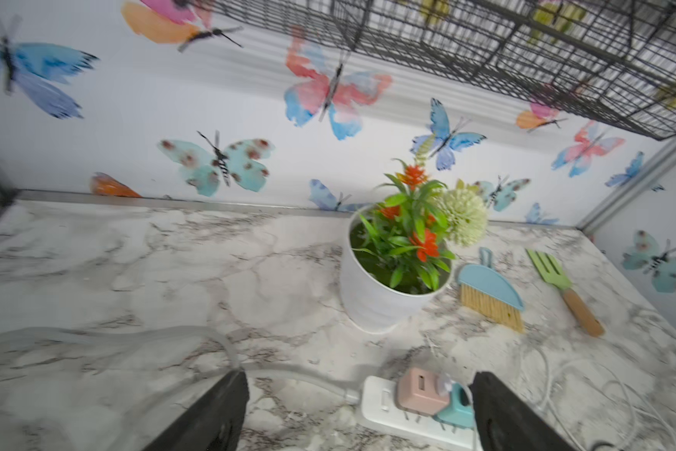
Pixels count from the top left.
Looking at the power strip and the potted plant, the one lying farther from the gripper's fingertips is the power strip.
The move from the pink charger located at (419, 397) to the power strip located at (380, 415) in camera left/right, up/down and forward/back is 3.5 cm left, 2.8 cm down and 1.8 cm forward.
